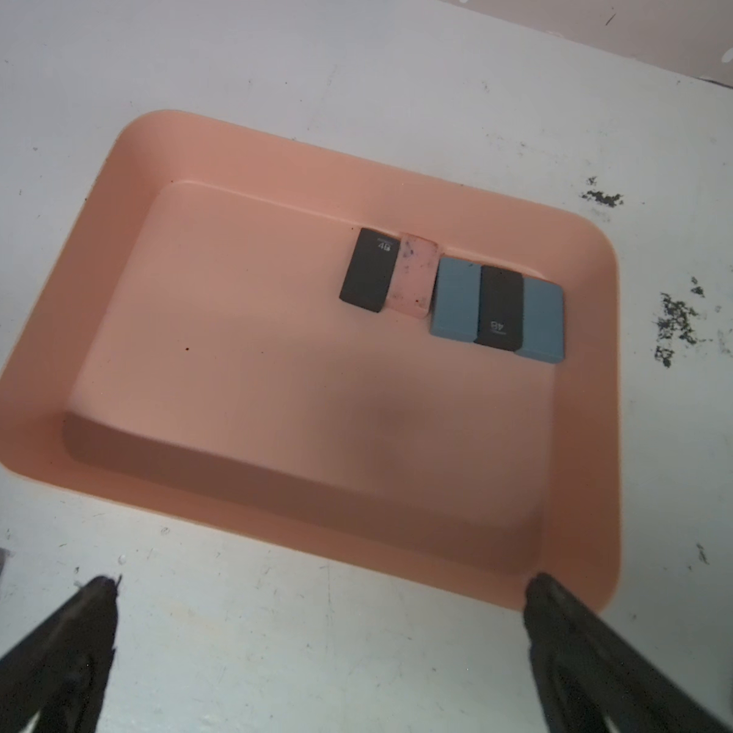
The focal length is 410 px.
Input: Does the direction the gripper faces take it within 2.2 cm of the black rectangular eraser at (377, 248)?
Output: No.
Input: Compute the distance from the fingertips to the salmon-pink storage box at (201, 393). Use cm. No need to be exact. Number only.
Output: 14
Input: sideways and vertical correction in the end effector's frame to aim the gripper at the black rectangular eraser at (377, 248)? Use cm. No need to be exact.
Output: 3 right, 4 up
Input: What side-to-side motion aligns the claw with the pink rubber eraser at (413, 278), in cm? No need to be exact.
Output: 5 right
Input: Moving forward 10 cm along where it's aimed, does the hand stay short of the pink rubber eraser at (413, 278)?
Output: Yes.
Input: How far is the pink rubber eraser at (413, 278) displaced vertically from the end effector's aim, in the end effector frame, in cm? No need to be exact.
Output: 2 up
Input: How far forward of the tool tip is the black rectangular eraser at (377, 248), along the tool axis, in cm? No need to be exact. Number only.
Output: 18
